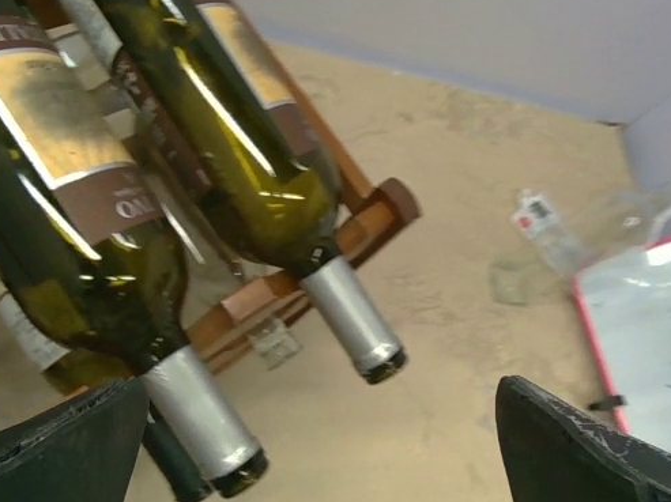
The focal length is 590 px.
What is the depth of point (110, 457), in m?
0.127
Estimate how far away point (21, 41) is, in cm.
23.5
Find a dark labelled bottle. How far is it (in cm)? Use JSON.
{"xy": [173, 40], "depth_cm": 27.2}
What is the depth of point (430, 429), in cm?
60.4
